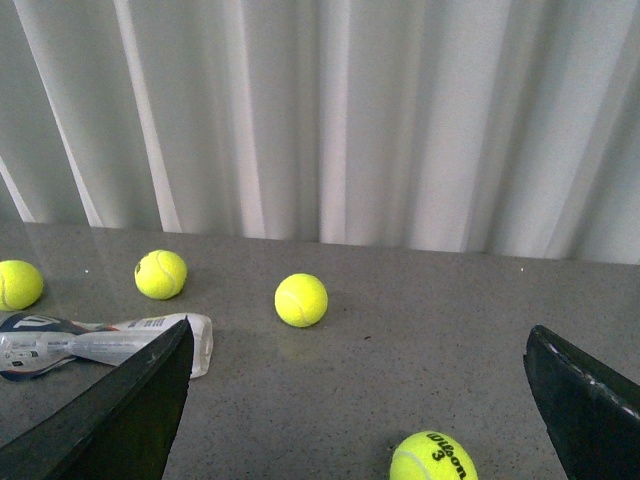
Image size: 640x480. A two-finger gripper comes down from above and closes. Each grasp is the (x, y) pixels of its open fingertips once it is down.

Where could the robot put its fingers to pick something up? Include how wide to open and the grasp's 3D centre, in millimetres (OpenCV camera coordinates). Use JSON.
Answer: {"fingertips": [[131, 287], [192, 265]], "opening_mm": 87, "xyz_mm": [-222, 44, 560]}

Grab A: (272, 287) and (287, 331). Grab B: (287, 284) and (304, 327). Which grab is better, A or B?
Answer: B

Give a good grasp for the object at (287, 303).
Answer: [[271, 308], [332, 297]]

